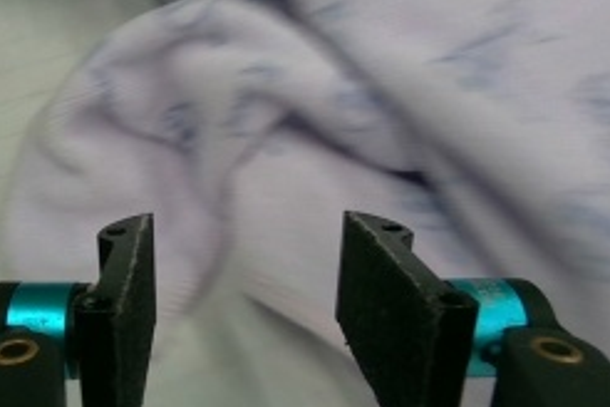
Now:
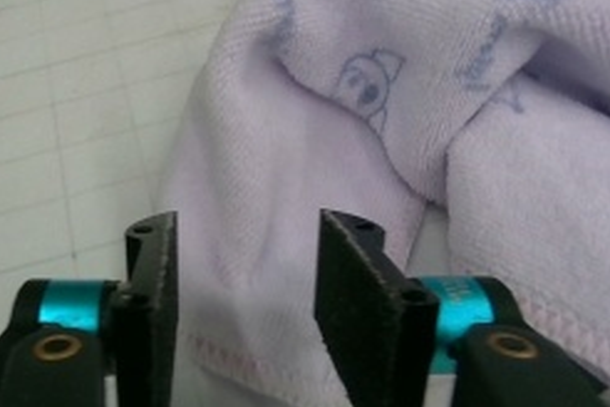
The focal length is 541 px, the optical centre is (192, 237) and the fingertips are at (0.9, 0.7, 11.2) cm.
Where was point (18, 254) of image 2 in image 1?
out of view
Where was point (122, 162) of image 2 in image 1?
out of view
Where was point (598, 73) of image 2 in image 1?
[324, 127]
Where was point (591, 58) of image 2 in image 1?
[315, 116]
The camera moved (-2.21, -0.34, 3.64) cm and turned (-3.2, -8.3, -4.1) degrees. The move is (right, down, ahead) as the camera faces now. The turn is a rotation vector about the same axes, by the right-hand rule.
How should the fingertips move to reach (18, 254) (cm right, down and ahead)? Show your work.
Match in image 1: out of view, so can't triangulate
Estimated depth ≈ 14.9 cm
Right of the camera = (x - centre x) · depth / focal length = (18 - 192) · 14.9 / 541 = -4.8 cm
Down from the camera = (y - centre y) · depth / focal length = (254 - 237) · 14.9 / 541 = 0.5 cm
From the fingertips = (right, down, depth) - fingertips = (-4.8, 0.5, 14.9) - (0.9, 0.7, 11.2) = (-5.7, -0.2, 3.7) cm
If I closed now, would that point be between the fingertips? no
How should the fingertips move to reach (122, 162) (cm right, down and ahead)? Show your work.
Match in image 1: out of view, so can't triangulate
Estimated depth ≈ 16.1 cm
Right of the camera = (x - centre x) · depth / focal length = (122 - 192) · 16.1 / 541 = -2.1 cm
Down from the camera = (y - centre y) · depth / focal length = (162 - 237) · 16.1 / 541 = -2.2 cm
From the fingertips = (right, down, depth) - fingertips = (-2.1, -2.2, 16.1) - (0.9, 0.7, 11.2) = (-3.0, -2.9, 4.9) cm
If I closed now, would that point be between the fingertips? no
